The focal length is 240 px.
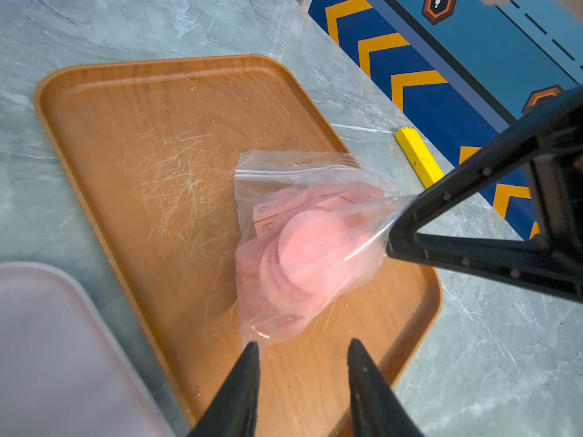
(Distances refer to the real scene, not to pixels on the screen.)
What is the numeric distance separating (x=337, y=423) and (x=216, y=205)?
0.164 meters

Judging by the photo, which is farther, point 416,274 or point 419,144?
point 419,144

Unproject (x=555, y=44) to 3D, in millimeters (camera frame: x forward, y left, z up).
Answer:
(275, -320, 198)

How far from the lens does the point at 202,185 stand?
19.5 cm

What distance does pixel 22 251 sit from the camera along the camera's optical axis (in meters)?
0.145

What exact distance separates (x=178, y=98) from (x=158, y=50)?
0.210 feet

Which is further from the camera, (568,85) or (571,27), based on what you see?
(568,85)

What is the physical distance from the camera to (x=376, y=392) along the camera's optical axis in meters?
0.067

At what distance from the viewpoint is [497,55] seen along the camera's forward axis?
31.1 cm

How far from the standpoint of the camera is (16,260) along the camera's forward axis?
5.62 inches

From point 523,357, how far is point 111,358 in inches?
14.28

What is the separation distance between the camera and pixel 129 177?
17.9 cm

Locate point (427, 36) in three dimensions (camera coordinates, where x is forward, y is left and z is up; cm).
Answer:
(35.1, -20.4, 25.6)

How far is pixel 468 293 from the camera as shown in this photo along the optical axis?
0.255m

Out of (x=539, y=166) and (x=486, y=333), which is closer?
(x=539, y=166)

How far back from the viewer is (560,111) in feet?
0.234

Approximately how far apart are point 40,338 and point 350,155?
26.3 cm

